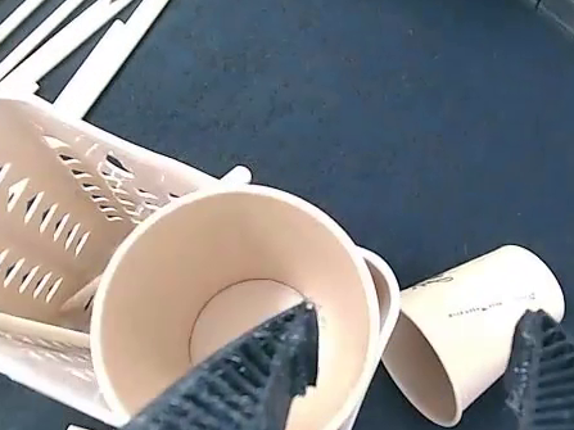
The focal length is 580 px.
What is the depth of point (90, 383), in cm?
17.9
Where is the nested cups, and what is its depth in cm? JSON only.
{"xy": [168, 271], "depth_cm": 18.8}
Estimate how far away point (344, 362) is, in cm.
18.1
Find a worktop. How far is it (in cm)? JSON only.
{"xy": [489, 118], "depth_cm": 38.4}
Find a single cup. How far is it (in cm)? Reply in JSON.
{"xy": [462, 329], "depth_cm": 27.7}
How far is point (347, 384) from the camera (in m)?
0.169
